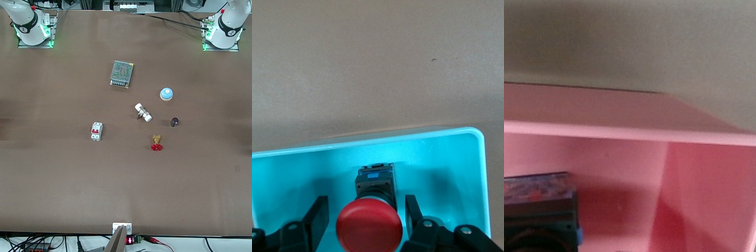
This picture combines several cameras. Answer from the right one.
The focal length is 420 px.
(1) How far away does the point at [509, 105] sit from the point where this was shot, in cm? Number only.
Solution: 13.3
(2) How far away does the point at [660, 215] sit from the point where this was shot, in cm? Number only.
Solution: 21.0
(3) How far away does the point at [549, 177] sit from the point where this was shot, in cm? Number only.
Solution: 19.1
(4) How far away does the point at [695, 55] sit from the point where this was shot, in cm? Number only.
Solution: 19.2
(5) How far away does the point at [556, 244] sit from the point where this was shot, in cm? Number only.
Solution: 14.4
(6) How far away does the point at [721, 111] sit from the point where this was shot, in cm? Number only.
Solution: 20.5
